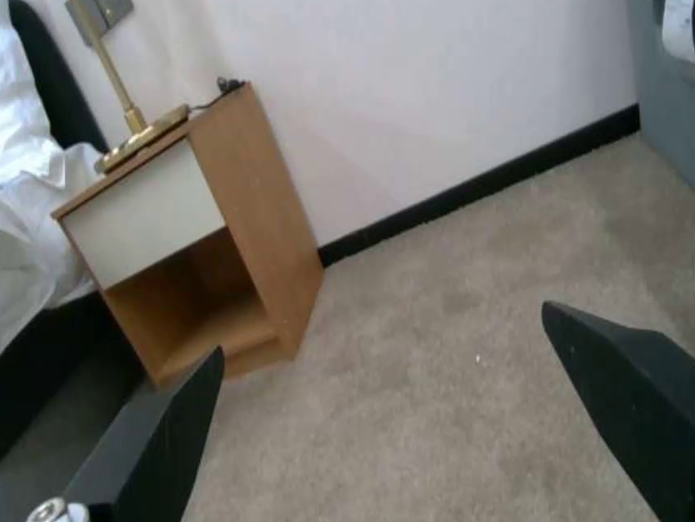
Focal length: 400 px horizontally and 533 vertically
Please tell me the depth of the point at (677, 333) as seen from the camera. -> 49.9 centimeters
How much distance separates the camera from the point at (6, 129)? -> 96.5 centimeters
Where along the depth axis is the point at (406, 236), counting from the camera? -> 104.7 centimeters
